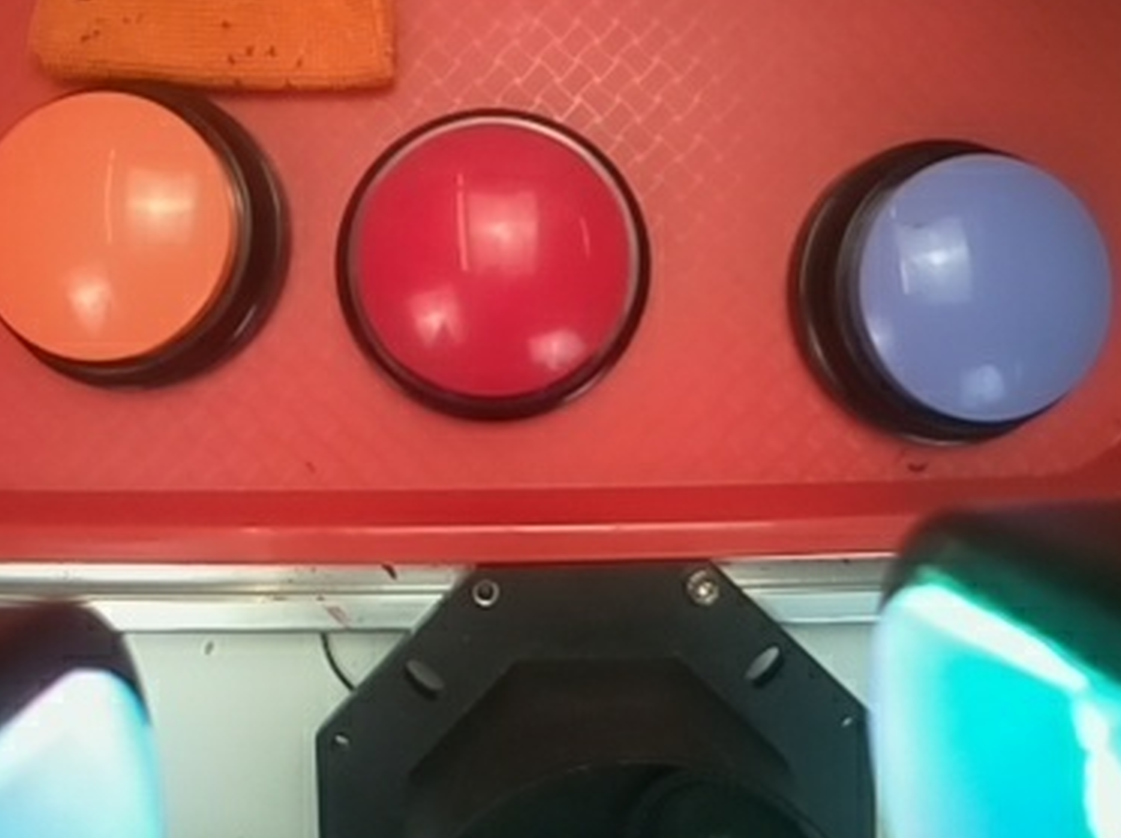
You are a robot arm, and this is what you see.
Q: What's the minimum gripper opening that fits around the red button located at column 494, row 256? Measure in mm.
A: 82 mm
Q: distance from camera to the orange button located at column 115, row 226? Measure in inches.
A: 10.3 in
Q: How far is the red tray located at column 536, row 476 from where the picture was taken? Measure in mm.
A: 294 mm
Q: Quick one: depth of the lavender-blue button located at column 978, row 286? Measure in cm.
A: 26.0 cm
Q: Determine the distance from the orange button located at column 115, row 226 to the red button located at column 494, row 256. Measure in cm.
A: 10.1 cm
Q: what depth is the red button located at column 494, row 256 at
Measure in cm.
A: 26.0 cm
